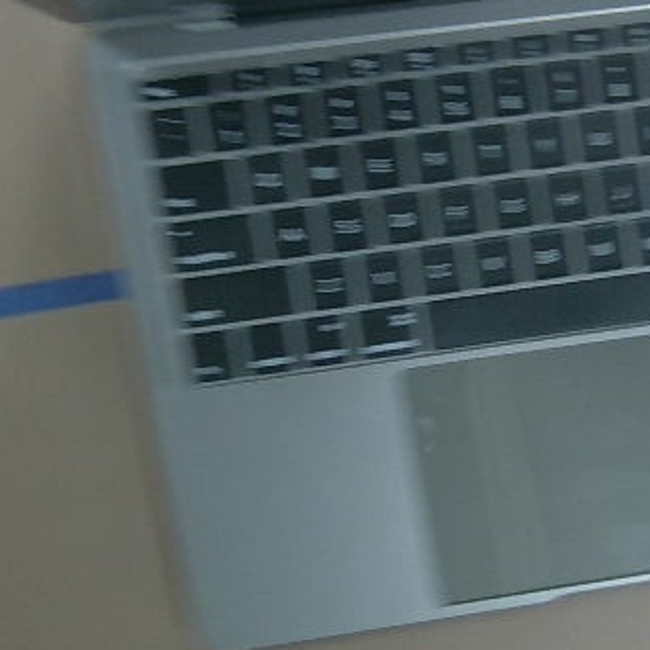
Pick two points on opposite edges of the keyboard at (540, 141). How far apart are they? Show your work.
Actual span ≈ 10.1 cm
Edges: (524, 25), (567, 334)
Span in pixels = √((567 - 524)² + (334 - 25)²) = 312 px
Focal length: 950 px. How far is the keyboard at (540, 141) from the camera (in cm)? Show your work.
Depth = focal length · actual span / span in pixels = 950 · 10.1 / 312 = 30.8 cm
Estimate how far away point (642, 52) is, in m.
0.305
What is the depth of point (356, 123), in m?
0.302
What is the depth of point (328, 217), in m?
0.306
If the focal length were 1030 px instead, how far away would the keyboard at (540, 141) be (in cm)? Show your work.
Depth = focal length · actual span / span in pixels = 1030 · 10.1 / 312 = 33.3 cm
